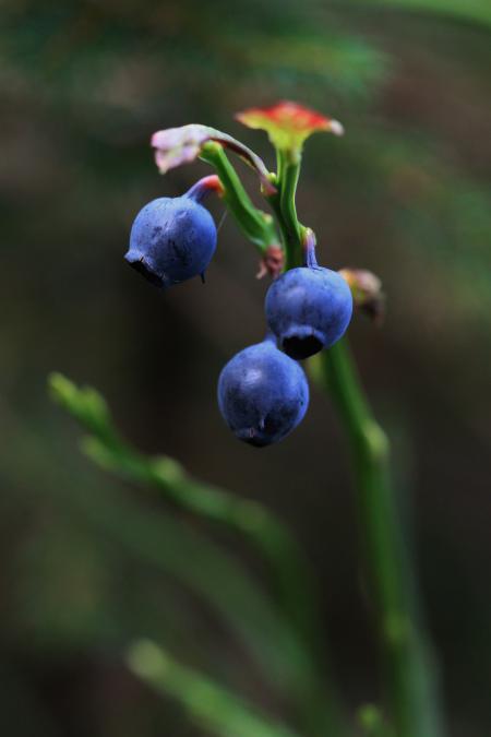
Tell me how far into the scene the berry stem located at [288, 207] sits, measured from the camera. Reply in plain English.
Somewhere near 11.1 cm.
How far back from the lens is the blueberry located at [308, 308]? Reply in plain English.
I'd say 10.5 cm.
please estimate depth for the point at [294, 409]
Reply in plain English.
Looks like 11.4 cm.
